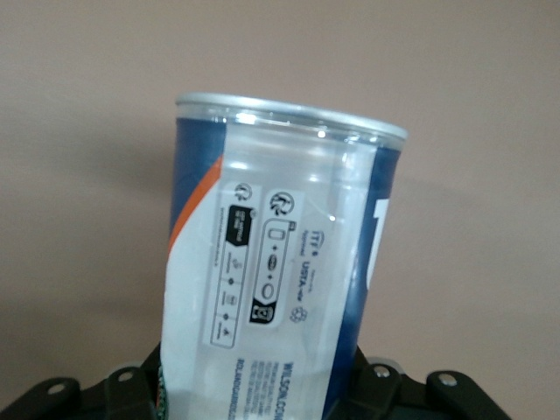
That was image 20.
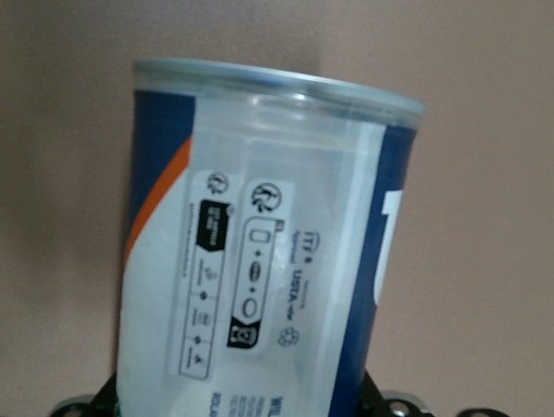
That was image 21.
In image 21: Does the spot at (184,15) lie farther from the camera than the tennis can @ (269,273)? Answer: Yep
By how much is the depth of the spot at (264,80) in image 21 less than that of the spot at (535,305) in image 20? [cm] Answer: 17.4 cm
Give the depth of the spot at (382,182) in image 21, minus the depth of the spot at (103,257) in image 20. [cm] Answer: -13.9 cm
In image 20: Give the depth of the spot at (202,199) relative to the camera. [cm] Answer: 9.3 cm
